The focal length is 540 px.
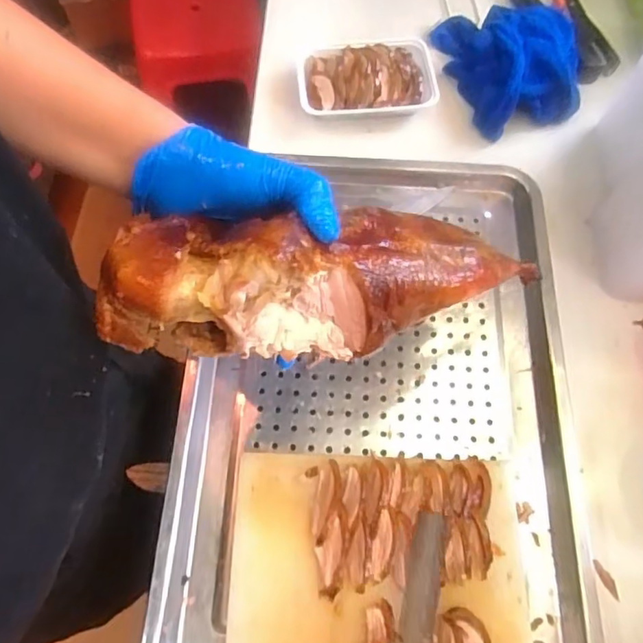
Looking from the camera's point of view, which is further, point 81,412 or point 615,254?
point 615,254

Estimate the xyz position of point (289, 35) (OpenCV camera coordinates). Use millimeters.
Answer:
(-46, -412, 749)

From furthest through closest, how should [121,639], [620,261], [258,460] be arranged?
[121,639]
[620,261]
[258,460]

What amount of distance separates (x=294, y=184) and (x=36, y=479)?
0.668ft

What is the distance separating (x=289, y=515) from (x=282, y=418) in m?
0.083

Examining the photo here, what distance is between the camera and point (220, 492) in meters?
0.469

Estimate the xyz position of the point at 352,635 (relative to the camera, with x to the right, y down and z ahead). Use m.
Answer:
(0.022, 0.230, 0.420)

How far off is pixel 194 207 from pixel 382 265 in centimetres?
11.7

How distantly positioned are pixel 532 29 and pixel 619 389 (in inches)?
16.31

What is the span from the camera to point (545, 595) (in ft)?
1.454

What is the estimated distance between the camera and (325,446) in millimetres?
487

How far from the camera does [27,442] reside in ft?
0.883

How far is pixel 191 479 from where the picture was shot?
1.545 ft

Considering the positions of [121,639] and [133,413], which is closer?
[133,413]

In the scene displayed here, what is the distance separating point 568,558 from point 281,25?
743 millimetres

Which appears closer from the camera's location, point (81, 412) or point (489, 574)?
point (81, 412)

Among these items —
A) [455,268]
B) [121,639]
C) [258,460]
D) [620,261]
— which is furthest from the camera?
[121,639]

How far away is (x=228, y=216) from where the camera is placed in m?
0.314

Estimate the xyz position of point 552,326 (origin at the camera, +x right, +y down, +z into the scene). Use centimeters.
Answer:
(21.7, 0.3, 51.7)

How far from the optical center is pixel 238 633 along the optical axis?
426mm

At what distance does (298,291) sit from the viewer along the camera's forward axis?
298 millimetres

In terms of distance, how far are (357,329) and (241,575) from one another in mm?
238

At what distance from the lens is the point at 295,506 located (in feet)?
1.484
